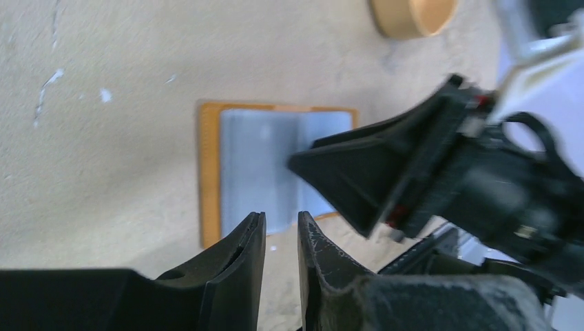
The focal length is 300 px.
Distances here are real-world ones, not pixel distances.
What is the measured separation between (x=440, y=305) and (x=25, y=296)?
0.141 ft

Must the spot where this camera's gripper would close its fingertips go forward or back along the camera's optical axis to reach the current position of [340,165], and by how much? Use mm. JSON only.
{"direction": "forward", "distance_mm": 48}

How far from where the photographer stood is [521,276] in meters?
0.334

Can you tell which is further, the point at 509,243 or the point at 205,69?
the point at 205,69

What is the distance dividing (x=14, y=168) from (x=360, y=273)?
16.6cm

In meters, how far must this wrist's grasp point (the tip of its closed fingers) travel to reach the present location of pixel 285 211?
0.090

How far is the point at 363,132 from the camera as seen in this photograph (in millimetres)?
225

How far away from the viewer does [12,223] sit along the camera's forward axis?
142 millimetres

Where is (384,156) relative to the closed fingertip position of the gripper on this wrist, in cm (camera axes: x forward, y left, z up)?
(2.8, -6.0, 3.2)

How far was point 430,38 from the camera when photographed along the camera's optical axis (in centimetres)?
36.7

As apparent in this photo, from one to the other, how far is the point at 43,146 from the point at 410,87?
0.344 metres

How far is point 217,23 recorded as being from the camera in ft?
0.629

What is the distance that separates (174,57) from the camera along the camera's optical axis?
0.178 meters

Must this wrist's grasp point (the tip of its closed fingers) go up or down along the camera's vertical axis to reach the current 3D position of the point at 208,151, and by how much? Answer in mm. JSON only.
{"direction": "up", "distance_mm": 36}

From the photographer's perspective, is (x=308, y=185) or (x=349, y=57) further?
(x=349, y=57)

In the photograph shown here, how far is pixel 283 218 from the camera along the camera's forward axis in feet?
0.779

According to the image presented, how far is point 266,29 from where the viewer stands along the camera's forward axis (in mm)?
216

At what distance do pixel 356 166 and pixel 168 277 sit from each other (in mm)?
141

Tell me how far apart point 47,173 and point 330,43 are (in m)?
0.222

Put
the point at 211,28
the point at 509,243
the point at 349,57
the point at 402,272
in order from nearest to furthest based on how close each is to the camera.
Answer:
the point at 509,243 < the point at 211,28 < the point at 349,57 < the point at 402,272

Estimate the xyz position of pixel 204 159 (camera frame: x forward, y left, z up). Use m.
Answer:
(0.197, 0.061, 0.006)

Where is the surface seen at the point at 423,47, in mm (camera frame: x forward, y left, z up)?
(360, -156, 148)

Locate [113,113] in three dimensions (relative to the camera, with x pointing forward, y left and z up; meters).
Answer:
(0.162, 0.101, 0.030)

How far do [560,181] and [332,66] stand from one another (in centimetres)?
18.2

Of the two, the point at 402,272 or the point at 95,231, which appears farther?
the point at 402,272

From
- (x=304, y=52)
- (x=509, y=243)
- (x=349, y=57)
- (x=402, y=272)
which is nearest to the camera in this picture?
(x=509, y=243)

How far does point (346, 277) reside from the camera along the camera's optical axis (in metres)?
0.069
